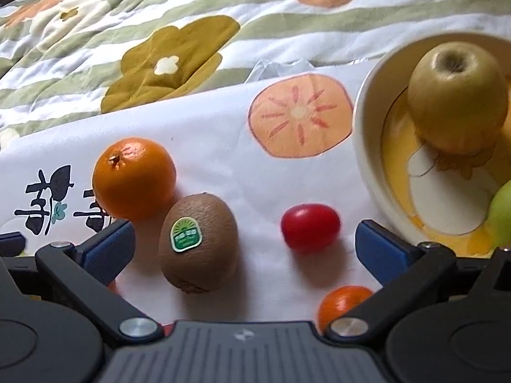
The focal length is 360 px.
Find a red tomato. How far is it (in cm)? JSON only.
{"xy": [311, 225], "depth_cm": 19.9}
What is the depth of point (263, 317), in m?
0.19
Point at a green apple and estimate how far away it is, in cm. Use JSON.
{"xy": [458, 88], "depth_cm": 18.2}
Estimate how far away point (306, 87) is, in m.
0.29
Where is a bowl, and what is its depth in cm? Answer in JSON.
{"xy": [431, 195], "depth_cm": 20.4}
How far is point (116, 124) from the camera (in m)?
0.33
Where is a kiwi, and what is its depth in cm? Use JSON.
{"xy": [198, 236], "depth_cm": 19.6}
